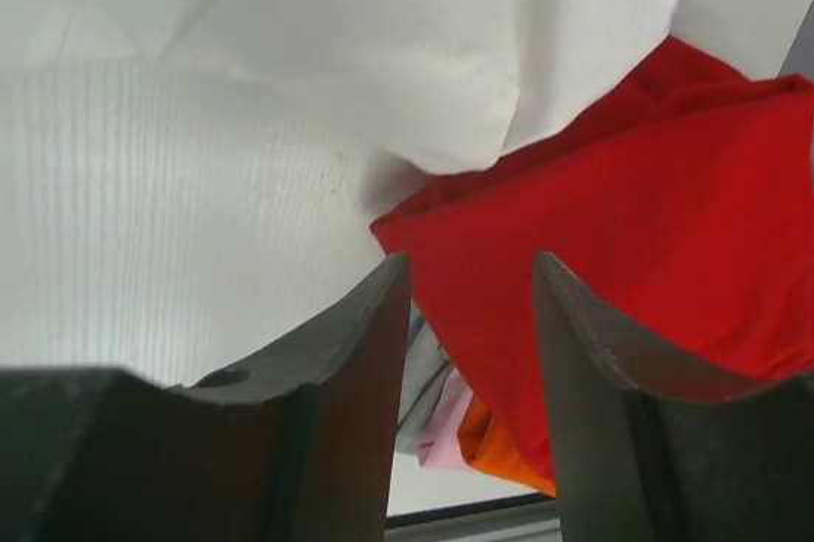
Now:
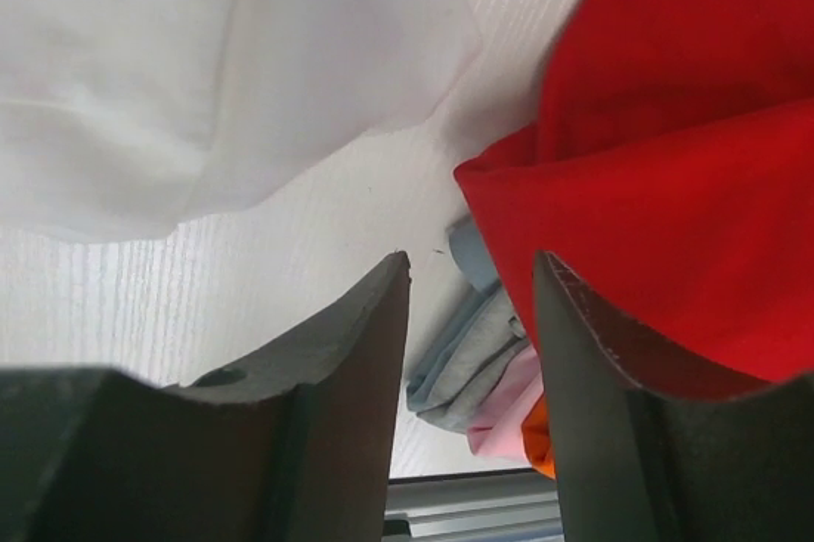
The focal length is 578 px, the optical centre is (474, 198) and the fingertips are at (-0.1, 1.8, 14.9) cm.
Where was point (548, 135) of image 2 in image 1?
[437, 190]
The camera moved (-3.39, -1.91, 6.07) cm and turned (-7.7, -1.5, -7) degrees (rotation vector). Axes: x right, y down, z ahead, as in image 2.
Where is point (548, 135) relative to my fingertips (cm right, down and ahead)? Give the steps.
Same point in image 1: (437, 190)
Lens distortion: small
Without the rotation = (437, 190) rotated by (7.7, 1.5, 7) degrees = (458, 108)
Shift in x = 458 - 548 = -90 px
Pixels from centre = 458 - 474 = -16 px
Depth = (focal length * move right - pixels from centre * move ahead) / shift = (578 * (-3.39) - (-16) * 6.07) / (-90) = (-1959.42 - (-97.12)) / (-90) = -1862.3 / (-90) = 20.7 cm
Right of the camera = (x - centre x) * depth / focal length = (548 - 474) * 20.7 / 578 = 2.7 cm
Down from the camera = (y - centre y) * depth / focal length = (135 - 198) * 20.7 / 578 = -2.3 cm
Offset = (right, down, depth) - fingertips = (2.7, -2.3, 20.7) - (-0.1, 1.8, 14.9) = (2.8, -4.1, 5.8) cm
Between the fingers? no
